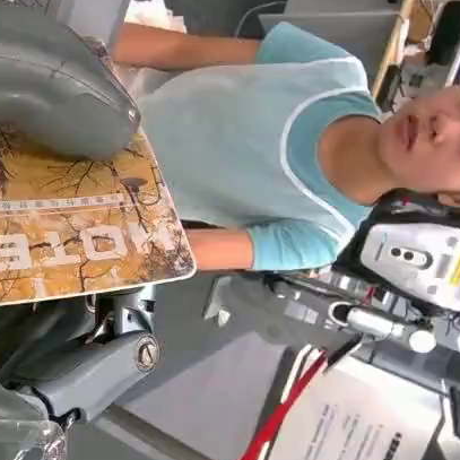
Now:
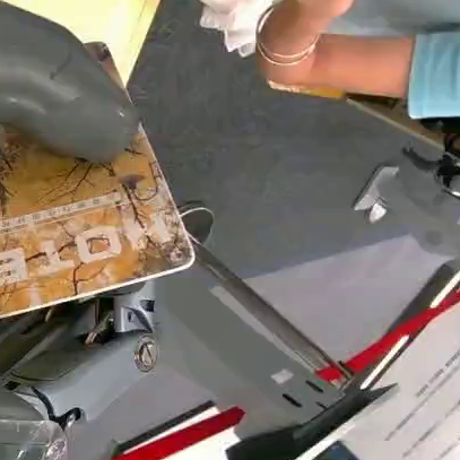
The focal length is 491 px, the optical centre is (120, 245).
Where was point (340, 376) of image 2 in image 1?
out of view
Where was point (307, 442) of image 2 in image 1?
out of view
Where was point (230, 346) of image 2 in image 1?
out of view
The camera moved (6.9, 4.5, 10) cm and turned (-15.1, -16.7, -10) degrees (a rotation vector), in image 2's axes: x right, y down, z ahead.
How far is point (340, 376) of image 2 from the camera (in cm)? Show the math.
In image 1: out of view, so can't triangulate
Depth by eye ≈ 164.5 cm
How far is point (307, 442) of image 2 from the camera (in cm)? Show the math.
In image 1: out of view, so can't triangulate
Depth by eye ≈ 100.3 cm
